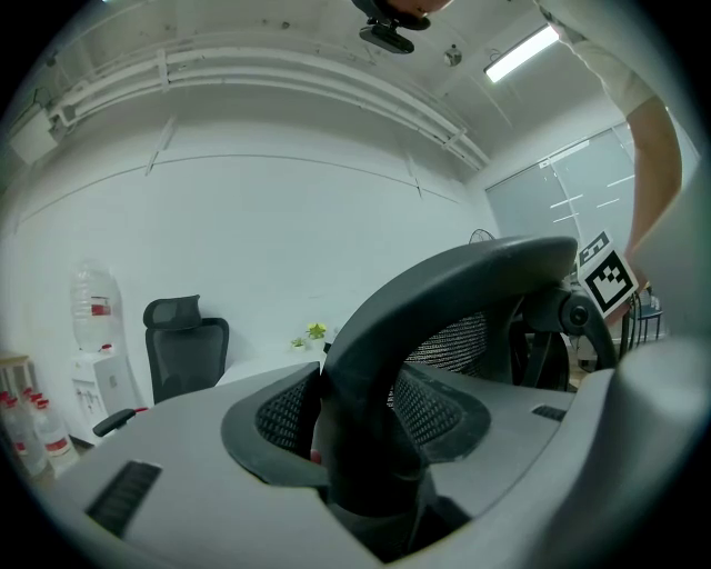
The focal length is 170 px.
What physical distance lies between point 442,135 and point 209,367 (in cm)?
309.9

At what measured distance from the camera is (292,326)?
969 mm

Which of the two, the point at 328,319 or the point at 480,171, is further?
the point at 480,171

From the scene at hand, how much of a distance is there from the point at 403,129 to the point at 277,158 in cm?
225.7

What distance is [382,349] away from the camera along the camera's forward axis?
0.083 meters

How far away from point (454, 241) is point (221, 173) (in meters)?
2.437

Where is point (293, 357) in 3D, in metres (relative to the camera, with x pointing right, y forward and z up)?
(-0.338, 0.826, -0.401)

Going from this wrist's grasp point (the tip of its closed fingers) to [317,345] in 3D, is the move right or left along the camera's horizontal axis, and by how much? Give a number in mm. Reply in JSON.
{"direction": "left", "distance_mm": 238}

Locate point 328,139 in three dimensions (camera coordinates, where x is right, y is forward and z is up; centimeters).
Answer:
(-29.0, 138.0, 143.7)

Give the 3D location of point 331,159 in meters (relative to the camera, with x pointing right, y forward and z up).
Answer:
(-0.235, 1.338, 1.130)

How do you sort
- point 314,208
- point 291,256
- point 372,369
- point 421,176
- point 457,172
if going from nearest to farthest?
point 372,369
point 291,256
point 314,208
point 421,176
point 457,172

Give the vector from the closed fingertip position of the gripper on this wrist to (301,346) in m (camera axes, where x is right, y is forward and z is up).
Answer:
(-0.327, 0.797, -0.313)

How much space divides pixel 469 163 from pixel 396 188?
1755 millimetres

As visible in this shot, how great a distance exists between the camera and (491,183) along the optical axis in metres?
2.108

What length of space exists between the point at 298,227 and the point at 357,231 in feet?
1.482

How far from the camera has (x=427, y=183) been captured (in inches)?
76.36

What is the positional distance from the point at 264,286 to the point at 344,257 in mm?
575

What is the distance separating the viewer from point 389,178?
1616 millimetres

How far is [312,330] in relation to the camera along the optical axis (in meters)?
0.935

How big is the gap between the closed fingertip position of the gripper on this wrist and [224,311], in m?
1.045

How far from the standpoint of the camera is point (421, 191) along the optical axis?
5.991ft

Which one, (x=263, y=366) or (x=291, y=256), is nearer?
(x=263, y=366)

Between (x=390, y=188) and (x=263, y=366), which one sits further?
(x=390, y=188)

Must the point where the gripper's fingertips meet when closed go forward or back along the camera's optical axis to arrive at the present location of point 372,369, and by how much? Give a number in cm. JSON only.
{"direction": "back", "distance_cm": 2.6}

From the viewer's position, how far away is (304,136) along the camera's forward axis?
126.9cm

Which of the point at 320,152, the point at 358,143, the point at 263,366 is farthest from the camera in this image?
the point at 358,143

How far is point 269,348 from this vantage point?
88.4cm
